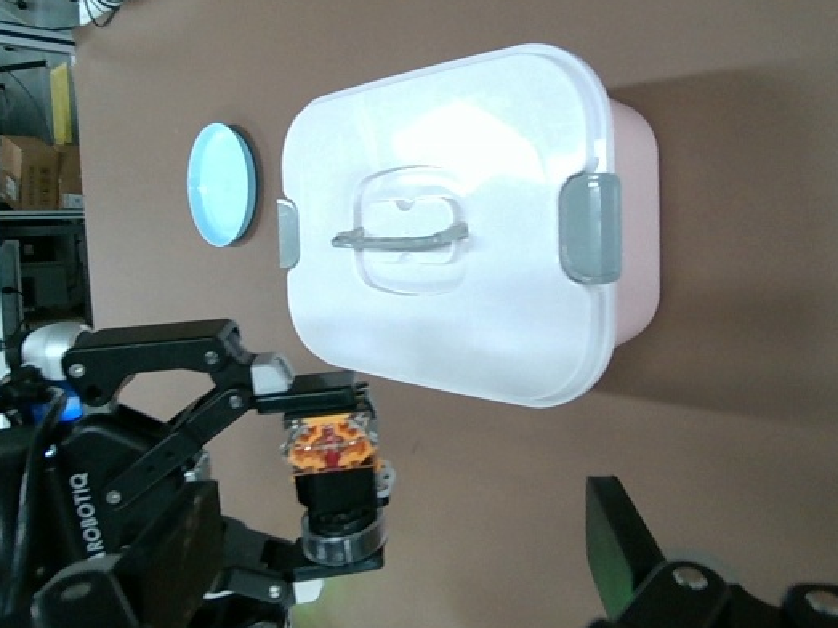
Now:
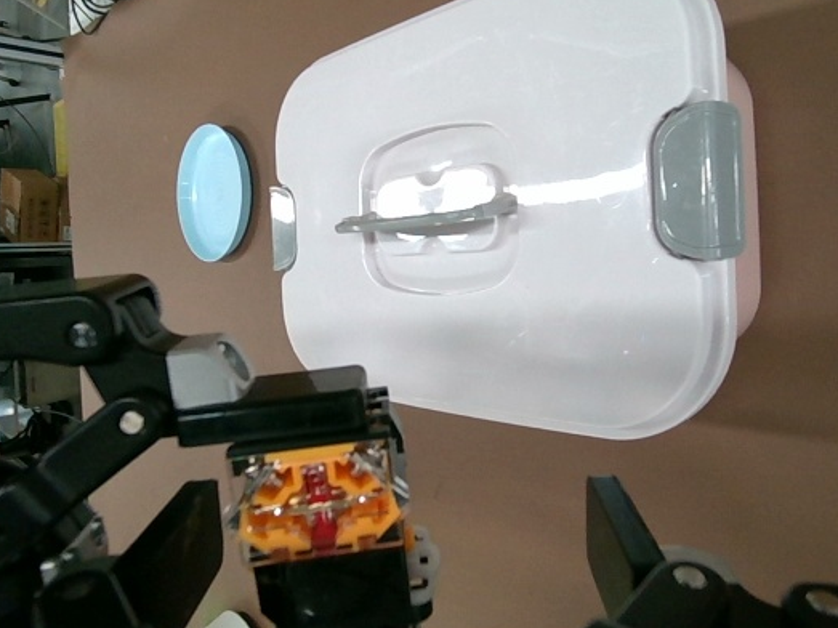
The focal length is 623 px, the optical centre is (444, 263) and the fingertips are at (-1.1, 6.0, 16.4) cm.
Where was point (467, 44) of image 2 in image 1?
[432, 105]
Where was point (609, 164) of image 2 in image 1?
[531, 210]
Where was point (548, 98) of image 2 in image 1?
[490, 155]
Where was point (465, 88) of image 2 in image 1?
[431, 139]
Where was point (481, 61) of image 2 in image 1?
[442, 120]
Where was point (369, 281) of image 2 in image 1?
[358, 281]
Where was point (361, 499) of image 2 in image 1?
[352, 442]
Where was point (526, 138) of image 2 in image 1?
[474, 183]
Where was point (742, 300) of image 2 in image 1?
[640, 303]
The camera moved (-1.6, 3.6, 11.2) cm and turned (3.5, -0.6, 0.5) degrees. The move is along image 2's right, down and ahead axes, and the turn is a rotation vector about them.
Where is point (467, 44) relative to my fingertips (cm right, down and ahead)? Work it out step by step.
Same point in image 1: (432, 105)
Lens distortion: small
Without the rotation = (432, 105) rotated by (-3.5, 0.6, -0.5) degrees = (437, 145)
Parallax in y = 145 − 44 = 101 px
Pixels from centre = 145 − 263 = -118 px
Depth = (focal length × move down − pixels from centre × move ahead) ÷ parallax = (623 × 3.6 − (-118) × 11.2) ÷ 101 = (2242.8 − (-1321.6)) ÷ 101 = 3564.4 ÷ 101 = 35.3 cm
Right of the camera = (x − centre x) × depth ÷ focal length = (467 − 444) × 35.3 ÷ 623 = 1.3 cm
Down from the camera = (y − centre y) × depth ÷ focal length = (44 − 263) × 35.3 ÷ 623 = -12.4 cm
From the fingertips = (right, down, depth) − fingertips = (1.3, -12.4, 35.3) − (-1.1, 6.0, 16.4) = (2.4, -18.4, 18.9) cm
Is that point where the fingertips would close? no
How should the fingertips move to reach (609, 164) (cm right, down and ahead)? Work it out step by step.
Same point in image 1: (531, 210)
Lens distortion: small
Without the rotation = (531, 210) rotated by (-3.5, 0.6, -0.5) degrees = (537, 247)
Parallax in y = 247 − 164 = 83 px
Pixels from centre = 247 − 263 = -16 px
Depth = (focal length × move down − pixels from centre × move ahead) ÷ parallax = (623 × 3.6 − (-16) × 11.2) ÷ 83 = (2242.8 − (-179.2)) ÷ 83 = 2422 ÷ 83 = 29.2 cm
Right of the camera = (x − centre x) × depth ÷ focal length = (609 − 444) × 29.2 ÷ 623 = 7.7 cm
Down from the camera = (y − centre y) × depth ÷ focal length = (164 − 263) × 29.2 ÷ 623 = -4.6 cm
From the fingertips = (right, down, depth) − fingertips = (7.7, -4.6, 29.2) − (-1.1, 6.0, 16.4) = (8.8, -10.6, 12.8) cm
Is that point where the fingertips would close? no
